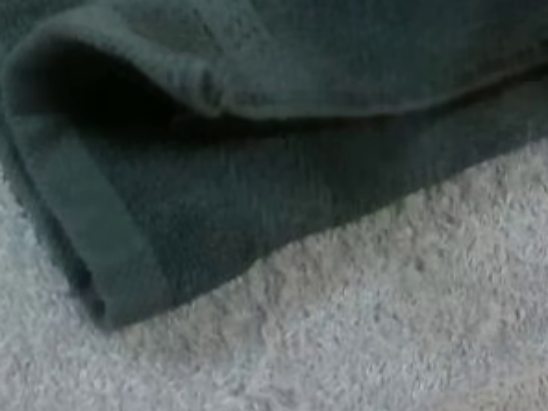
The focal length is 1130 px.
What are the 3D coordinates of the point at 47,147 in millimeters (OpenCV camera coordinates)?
(-63, -16, 314)

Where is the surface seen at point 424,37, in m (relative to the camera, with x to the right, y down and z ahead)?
(0.048, -0.054, 0.358)

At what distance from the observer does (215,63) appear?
1.066ft

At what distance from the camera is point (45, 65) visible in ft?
1.028

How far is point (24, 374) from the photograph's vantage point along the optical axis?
300 millimetres

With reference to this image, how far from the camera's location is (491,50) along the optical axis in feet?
1.191

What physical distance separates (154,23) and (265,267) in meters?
0.078

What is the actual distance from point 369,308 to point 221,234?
51mm

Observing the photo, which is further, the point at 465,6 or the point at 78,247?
the point at 465,6

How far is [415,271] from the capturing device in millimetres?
341

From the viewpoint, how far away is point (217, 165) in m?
0.323

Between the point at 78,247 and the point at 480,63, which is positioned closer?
the point at 78,247

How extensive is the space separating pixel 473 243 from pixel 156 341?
0.105 m

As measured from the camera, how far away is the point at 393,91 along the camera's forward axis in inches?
13.71

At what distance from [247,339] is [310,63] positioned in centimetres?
8.6

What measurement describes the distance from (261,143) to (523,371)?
0.344ft

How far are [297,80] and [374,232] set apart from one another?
2.04 inches

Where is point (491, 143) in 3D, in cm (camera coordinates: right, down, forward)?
(7.0, -2.0, 36.0)

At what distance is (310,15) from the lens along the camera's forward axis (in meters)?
0.349

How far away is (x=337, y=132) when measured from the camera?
0.339m
